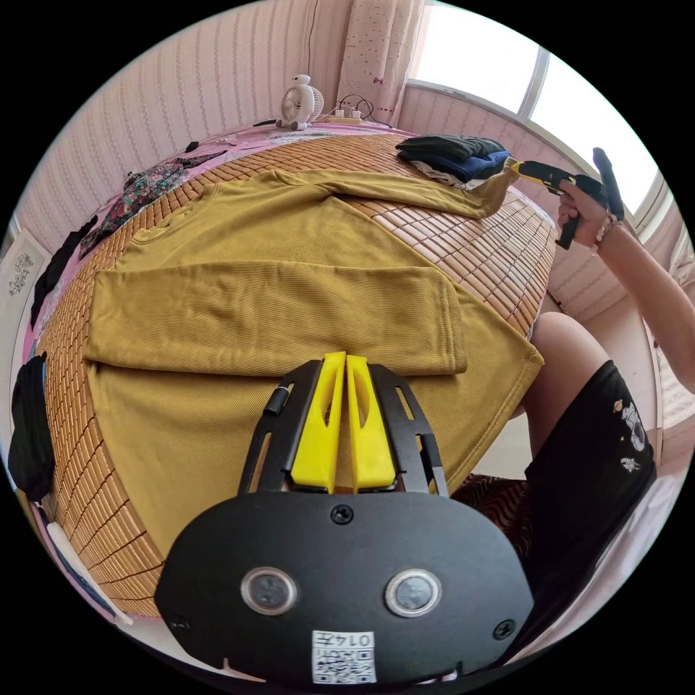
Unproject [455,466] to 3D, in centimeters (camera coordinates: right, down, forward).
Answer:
(9.1, 9.8, 14.7)

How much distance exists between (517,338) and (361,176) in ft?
1.356

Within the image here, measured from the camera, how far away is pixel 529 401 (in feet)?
0.808

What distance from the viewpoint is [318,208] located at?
0.259 meters

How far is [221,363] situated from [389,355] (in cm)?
14.9

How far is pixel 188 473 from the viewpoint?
4.76 inches

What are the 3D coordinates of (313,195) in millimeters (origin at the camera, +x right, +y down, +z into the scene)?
(-60, -250, 261)

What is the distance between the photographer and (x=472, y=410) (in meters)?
0.165

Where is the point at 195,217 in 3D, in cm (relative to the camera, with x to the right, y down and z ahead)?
(-27.5, -24.0, 24.5)

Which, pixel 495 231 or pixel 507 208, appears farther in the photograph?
pixel 507 208

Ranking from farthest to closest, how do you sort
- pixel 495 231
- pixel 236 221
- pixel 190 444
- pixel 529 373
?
pixel 495 231 → pixel 236 221 → pixel 529 373 → pixel 190 444

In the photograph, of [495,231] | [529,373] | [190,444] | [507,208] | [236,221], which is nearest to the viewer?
[190,444]

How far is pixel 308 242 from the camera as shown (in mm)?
227

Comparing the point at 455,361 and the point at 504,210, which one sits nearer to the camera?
the point at 455,361

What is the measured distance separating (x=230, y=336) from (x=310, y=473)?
0.155m

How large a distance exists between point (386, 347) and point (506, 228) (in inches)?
17.98

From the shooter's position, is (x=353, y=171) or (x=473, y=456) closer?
(x=473, y=456)

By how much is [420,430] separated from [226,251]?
28.6 cm

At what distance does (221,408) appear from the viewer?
145 millimetres

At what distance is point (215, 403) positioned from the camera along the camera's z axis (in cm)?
14.6

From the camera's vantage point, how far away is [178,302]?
0.186 metres

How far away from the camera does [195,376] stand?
15.5cm

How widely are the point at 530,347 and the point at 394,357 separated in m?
0.178
